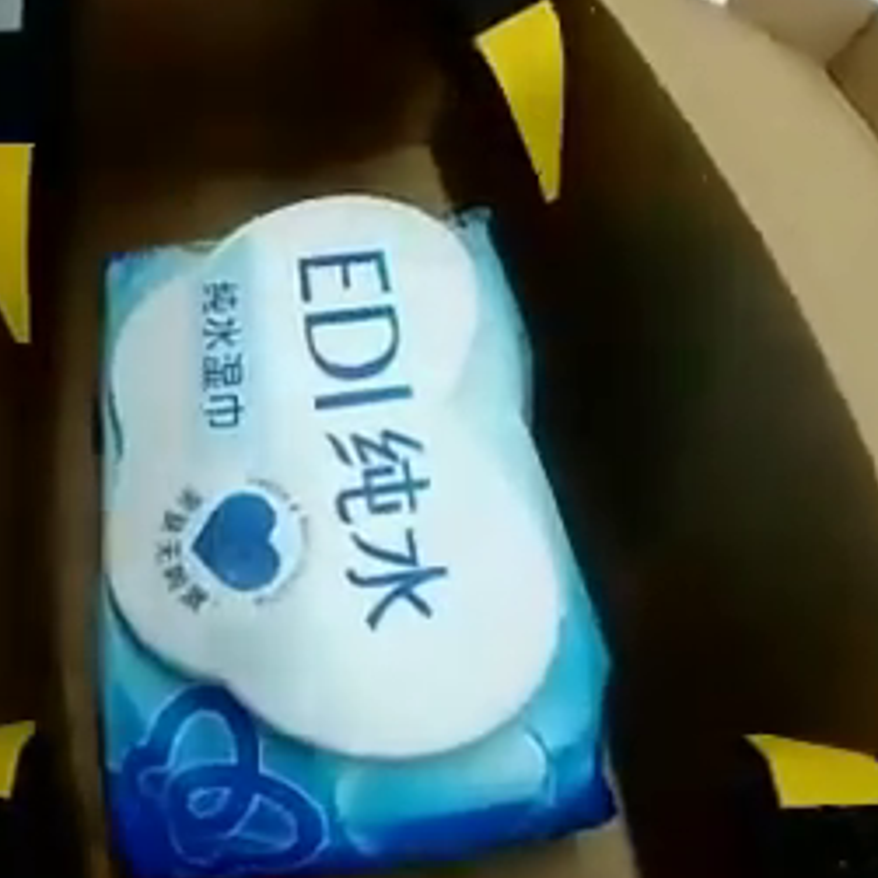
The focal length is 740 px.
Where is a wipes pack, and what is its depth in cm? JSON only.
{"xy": [351, 641], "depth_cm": 10.6}
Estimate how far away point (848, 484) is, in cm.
9.6
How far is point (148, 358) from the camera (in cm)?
13.1
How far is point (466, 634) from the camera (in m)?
0.107
